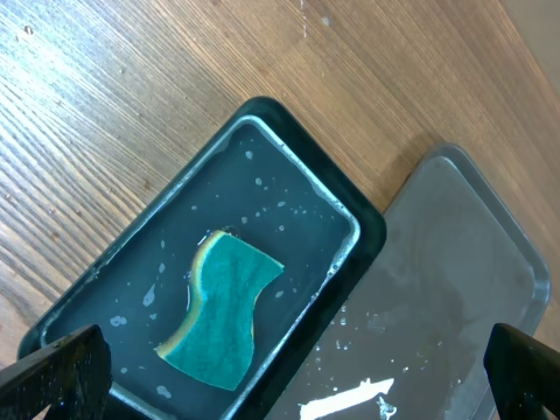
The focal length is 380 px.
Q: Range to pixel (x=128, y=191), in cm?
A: Depth: 31.2 centimeters.
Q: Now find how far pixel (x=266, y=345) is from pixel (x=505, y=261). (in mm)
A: Somewhere around 346 millimeters.
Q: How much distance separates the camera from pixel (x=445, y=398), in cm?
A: Roughly 44.3 centimeters.
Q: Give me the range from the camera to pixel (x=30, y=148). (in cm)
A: Depth: 28.6 centimeters.
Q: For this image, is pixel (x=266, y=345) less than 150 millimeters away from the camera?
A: No
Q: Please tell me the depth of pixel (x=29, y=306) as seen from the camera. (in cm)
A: It's roughly 28.5 centimeters from the lens.
